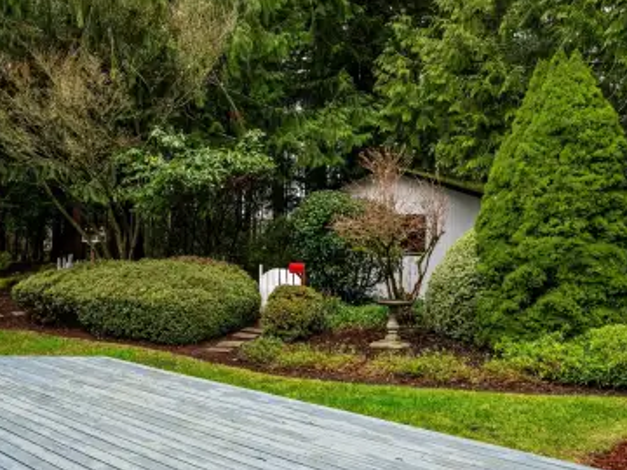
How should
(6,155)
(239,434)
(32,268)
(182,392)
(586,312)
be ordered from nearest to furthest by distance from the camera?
(239,434)
(182,392)
(586,312)
(6,155)
(32,268)

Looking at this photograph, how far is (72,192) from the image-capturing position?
9174mm

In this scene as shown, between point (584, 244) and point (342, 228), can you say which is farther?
point (342, 228)

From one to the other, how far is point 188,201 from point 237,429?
8.01 metres

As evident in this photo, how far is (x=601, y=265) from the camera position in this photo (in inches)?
267

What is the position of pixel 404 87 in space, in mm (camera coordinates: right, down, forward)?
(1526, -2489, 11109)

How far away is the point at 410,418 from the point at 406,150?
331 inches

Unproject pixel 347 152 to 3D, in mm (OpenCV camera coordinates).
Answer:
(616, -1547, 12196)

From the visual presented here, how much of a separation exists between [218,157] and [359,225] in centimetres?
249

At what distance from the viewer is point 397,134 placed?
12.6 meters

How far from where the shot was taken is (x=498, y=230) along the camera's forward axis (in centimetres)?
729

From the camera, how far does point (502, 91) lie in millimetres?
9389

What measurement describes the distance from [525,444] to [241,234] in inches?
350

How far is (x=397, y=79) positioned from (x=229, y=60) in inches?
127

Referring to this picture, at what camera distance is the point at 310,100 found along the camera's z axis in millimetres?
14182

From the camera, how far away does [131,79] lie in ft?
30.0

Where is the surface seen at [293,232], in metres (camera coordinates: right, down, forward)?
(-0.35, -0.04, 10.93)

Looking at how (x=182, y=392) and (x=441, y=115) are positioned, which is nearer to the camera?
(x=182, y=392)

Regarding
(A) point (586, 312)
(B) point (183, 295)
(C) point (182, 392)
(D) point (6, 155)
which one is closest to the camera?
(C) point (182, 392)

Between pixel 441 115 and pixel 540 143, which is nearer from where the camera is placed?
pixel 540 143

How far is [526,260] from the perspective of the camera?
22.8ft

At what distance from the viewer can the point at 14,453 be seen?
321 cm

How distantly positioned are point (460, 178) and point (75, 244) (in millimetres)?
8095
